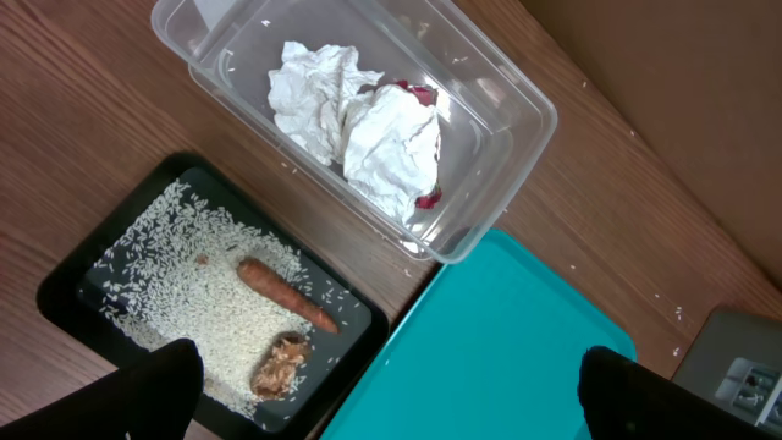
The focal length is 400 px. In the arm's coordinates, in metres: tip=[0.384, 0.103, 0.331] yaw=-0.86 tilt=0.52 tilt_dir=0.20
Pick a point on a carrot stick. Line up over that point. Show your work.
Carrot stick: at (259, 276)
Going straight down, the gripper lands at: (304, 250)
Error right in the picture ~ -0.044 m
Error up in the picture ~ -0.023 m
Picture right, in the arm's axes = (cos(yaw), sin(yaw)) = (cos(-0.86), sin(-0.86)) = (0.652, -0.758)
Picture up, in the arm's axes = (-sin(yaw), cos(yaw)) = (0.758, 0.652)
Move = error right * picture right + error up * picture up = -0.044 * (0.652, -0.758) + (-0.023) * (0.758, 0.652) = (-0.046, 0.018) m
Goal = tip + move = (0.384, 0.103) + (-0.046, 0.018) = (0.338, 0.121) m
Distance to move = sqrt((-0.046)**2 + 0.018**2) = 0.049 m
Lined up already (within 0.02 m)? 0.049 >= 0.02, so no
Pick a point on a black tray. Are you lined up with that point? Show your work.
Black tray: at (69, 293)
Going straight down, the gripper lands at: (304, 250)
Error right in the picture ~ -0.213 m
Error up in the picture ~ -0.039 m
Picture right, in the arm's axes = (cos(yaw), sin(yaw)) = (cos(-0.86), sin(-0.86)) = (0.652, -0.758)
Picture up, in the arm's axes = (-sin(yaw), cos(yaw)) = (0.758, 0.652)
Move = error right * picture right + error up * picture up = -0.213 * (0.652, -0.758) + (-0.039) * (0.758, 0.652) = (-0.168, 0.136) m
Goal = tip + move = (0.384, 0.103) + (-0.168, 0.136) = (0.216, 0.239) m
Distance to move = sqrt((-0.168)**2 + 0.136**2) = 0.216 m
Lined up (within 0.02 m)? 0.216 >= 0.02, so no
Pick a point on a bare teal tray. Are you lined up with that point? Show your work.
Bare teal tray: at (471, 378)
Going straight down, the gripper lands at: (304, 250)
Error right in the picture ~ 0.194 m
Error up in the picture ~ -0.152 m
Picture right, in the arm's axes = (cos(yaw), sin(yaw)) = (cos(-0.86), sin(-0.86)) = (0.652, -0.758)
Picture up, in the arm's axes = (-sin(yaw), cos(yaw)) = (0.758, 0.652)
Move = error right * picture right + error up * picture up = 0.194 * (0.652, -0.758) + (-0.152) * (0.758, 0.652) = (0.011, -0.246) m
Goal = tip + move = (0.384, 0.103) + (0.011, -0.246) = (0.395, -0.143) m
Distance to move = sqrt(0.011**2 + (-0.246)**2) = 0.246 m
Lined up (within 0.02 m)? 0.246 >= 0.02, so no
